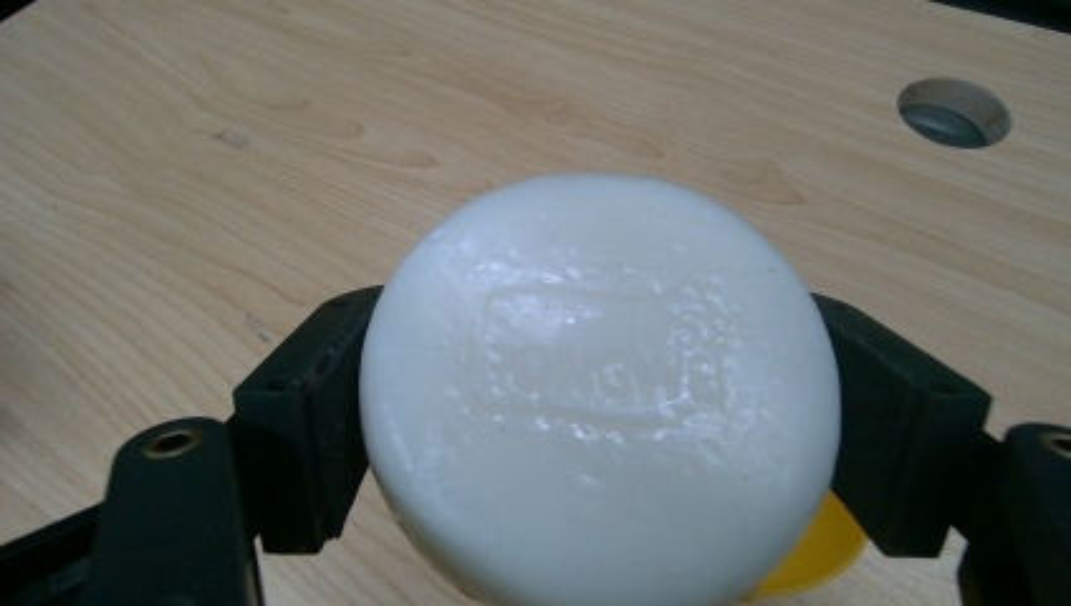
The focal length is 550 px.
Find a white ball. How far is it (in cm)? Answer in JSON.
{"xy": [599, 392], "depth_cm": 6.9}
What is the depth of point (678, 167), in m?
0.26
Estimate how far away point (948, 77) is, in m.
0.28
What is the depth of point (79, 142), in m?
0.30
